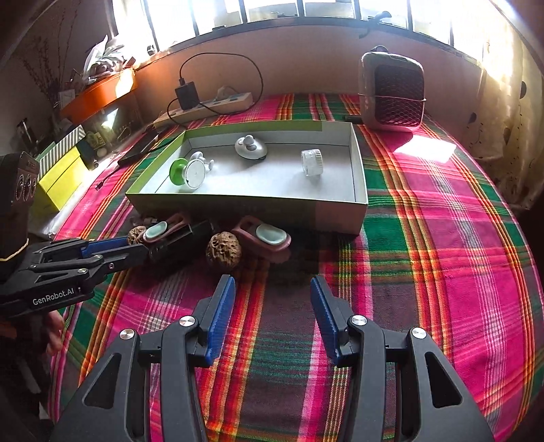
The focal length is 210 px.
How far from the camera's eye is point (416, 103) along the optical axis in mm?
222

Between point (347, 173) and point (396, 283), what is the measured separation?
12.8 centimetres

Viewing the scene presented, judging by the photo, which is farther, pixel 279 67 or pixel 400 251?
pixel 279 67

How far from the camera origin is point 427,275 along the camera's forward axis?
0.126 metres

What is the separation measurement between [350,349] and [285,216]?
113 mm

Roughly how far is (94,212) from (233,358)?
0.318 meters

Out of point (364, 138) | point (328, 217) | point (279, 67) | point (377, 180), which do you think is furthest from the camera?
point (279, 67)

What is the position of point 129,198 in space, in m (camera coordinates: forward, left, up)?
(0.195, 0.158, 0.034)

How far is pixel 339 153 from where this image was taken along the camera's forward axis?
23.6cm

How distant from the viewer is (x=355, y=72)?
381mm

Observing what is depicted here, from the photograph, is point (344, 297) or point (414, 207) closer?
point (344, 297)

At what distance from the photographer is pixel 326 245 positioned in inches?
6.25

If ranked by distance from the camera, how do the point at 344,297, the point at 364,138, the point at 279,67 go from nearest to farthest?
1. the point at 344,297
2. the point at 364,138
3. the point at 279,67

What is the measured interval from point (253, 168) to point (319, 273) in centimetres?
14.9

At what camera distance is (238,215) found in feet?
0.568

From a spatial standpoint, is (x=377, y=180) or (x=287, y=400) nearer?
(x=287, y=400)

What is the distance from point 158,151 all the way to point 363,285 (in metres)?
0.393

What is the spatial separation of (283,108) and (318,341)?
413mm

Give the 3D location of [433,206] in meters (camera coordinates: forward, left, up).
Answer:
(0.166, -0.168, 0.023)

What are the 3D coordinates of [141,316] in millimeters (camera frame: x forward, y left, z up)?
(138, 107, -73)

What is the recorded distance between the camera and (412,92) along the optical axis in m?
0.210

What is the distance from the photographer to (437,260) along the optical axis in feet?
0.431

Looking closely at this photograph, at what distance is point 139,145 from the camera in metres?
0.359
